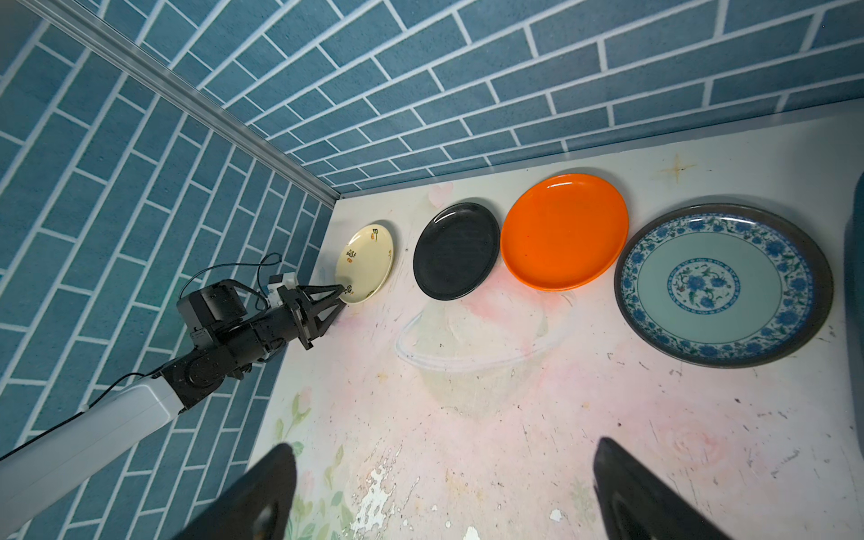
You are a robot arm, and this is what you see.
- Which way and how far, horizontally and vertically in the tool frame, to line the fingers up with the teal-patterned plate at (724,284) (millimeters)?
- 274 mm right, 43 mm down
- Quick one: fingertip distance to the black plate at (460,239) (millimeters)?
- 396 mm
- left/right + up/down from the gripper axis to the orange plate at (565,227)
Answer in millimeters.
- 166 mm right, 29 mm down
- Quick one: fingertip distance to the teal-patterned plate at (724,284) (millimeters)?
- 338 mm
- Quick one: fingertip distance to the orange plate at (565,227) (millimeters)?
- 357 mm
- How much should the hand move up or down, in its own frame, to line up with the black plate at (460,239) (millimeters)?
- 69 mm down
